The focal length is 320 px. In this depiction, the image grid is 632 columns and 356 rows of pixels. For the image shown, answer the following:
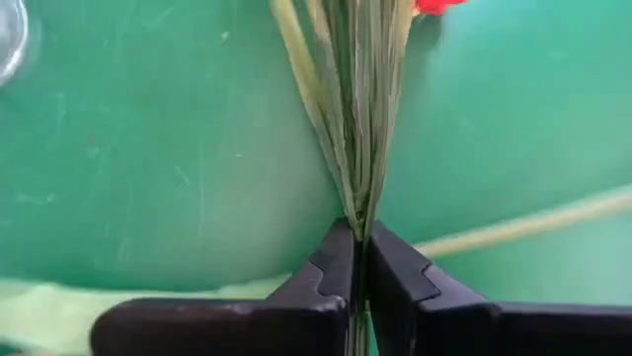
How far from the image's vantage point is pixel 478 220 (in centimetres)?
11.8

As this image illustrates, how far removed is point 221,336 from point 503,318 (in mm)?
31

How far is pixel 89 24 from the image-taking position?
12.7 cm

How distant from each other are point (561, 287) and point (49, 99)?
0.668 feet

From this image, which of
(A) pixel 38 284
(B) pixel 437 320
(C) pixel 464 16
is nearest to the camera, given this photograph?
(B) pixel 437 320

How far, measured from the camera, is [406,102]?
12.5cm

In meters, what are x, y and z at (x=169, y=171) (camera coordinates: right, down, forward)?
(-0.055, -0.004, 0.118)

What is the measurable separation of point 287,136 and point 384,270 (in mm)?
68

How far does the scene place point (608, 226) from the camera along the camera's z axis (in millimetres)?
119

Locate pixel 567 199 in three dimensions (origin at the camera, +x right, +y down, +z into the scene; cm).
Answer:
(9.5, 0.6, 12.1)

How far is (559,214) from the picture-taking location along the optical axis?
0.393 ft

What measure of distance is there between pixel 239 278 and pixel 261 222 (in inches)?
0.81

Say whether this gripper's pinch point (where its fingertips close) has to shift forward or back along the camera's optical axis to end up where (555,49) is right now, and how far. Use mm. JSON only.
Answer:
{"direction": "forward", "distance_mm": 22}

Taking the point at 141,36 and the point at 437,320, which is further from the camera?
the point at 141,36

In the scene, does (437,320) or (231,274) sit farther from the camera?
(231,274)

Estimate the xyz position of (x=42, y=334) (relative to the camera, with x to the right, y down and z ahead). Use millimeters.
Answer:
(-88, 49, 101)

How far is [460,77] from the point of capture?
12.8cm

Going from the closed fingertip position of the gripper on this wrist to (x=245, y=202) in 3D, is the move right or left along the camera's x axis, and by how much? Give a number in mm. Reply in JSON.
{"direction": "left", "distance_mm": 37}

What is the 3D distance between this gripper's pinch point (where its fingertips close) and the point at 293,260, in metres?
0.021

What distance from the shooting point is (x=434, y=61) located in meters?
0.129

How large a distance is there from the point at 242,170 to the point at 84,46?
8.1 cm

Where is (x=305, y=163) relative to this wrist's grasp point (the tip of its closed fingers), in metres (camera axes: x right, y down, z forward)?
(-0.015, -0.026, 0.010)

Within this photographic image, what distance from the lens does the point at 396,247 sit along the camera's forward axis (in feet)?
0.273

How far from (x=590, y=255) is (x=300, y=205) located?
0.109 metres

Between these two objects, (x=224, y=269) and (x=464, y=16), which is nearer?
(x=224, y=269)

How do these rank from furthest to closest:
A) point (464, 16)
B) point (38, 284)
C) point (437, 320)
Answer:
point (464, 16) → point (38, 284) → point (437, 320)

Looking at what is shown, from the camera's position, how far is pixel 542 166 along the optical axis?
123 mm
